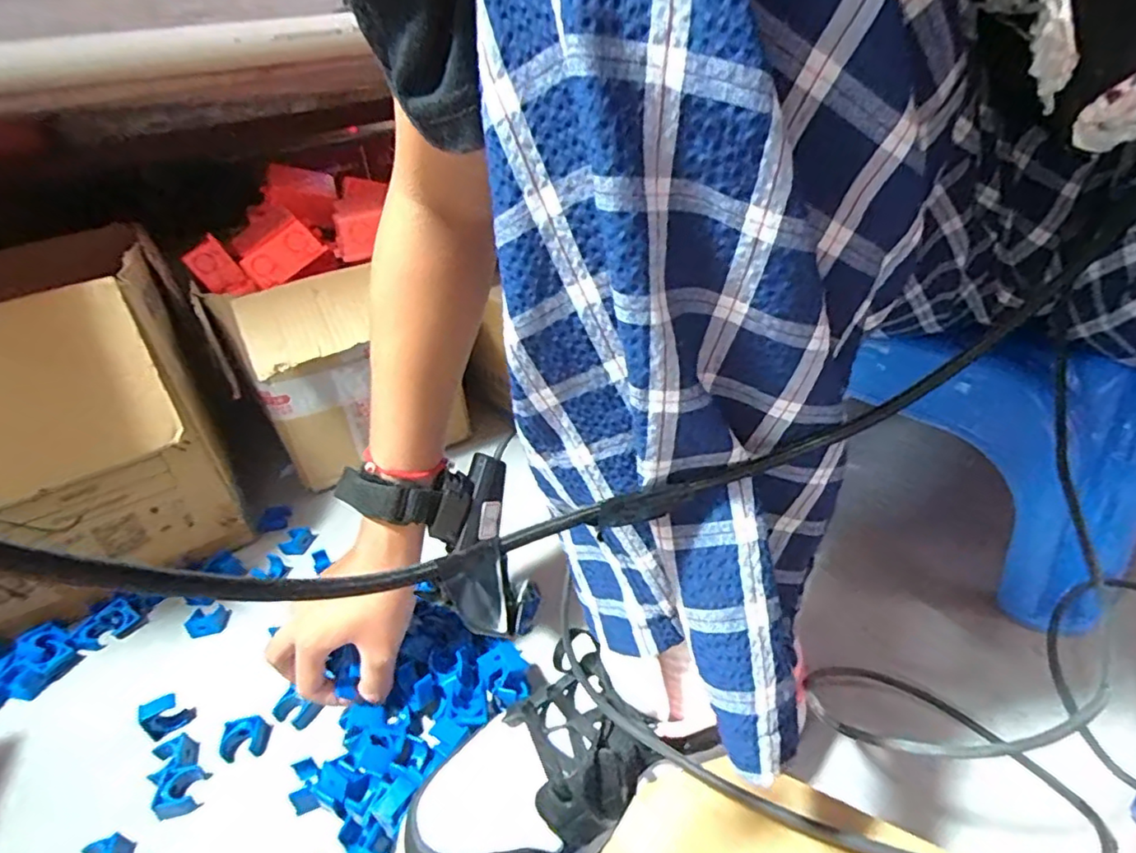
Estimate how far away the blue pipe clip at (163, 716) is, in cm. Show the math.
Endpoints: (147, 733), (193, 708)
Real span ≈ 3.9 cm
Span in the image = sqrt((193 - 147)^2 + (733 - 708)^2) = 52 px
Focal length ≈ 600 px
Distance = focal length * real span / span in the image = 600 * 3.9 / 52 = 45.0 cm
